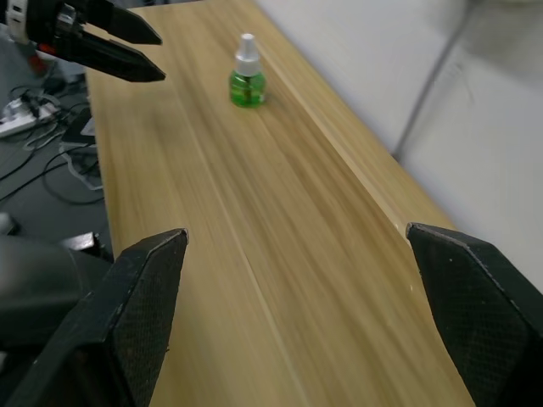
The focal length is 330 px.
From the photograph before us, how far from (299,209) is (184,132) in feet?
0.51

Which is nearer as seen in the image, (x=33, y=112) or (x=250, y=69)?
(x=250, y=69)

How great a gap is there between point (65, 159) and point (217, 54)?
3.230 feet

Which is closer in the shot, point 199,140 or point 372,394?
point 372,394

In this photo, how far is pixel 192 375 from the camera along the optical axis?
219 millimetres

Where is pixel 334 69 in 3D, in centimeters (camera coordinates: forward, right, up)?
(46.1, 8.9, 18.7)

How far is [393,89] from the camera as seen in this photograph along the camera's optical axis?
36.7cm

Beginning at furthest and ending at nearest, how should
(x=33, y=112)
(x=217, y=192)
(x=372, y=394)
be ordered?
(x=33, y=112) → (x=217, y=192) → (x=372, y=394)

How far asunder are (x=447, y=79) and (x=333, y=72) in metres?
0.20

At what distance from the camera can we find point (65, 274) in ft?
1.13

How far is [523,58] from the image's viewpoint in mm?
235

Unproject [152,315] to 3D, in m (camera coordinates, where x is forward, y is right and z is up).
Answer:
(0.074, -0.027, -0.026)

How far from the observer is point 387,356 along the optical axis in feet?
0.78

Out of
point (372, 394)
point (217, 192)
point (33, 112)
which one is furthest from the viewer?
point (33, 112)

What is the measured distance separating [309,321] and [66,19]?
12.38 inches

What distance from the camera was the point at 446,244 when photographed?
82 mm

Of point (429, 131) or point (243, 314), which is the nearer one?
point (243, 314)

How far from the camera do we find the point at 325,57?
0.48 metres

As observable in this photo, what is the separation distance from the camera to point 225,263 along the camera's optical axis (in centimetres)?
27.1

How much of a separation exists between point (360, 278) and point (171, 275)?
0.21 meters

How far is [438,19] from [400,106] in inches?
3.76

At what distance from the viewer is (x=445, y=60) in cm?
29.2

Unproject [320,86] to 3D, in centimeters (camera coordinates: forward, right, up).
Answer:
(44.5, 6.6, 15.7)
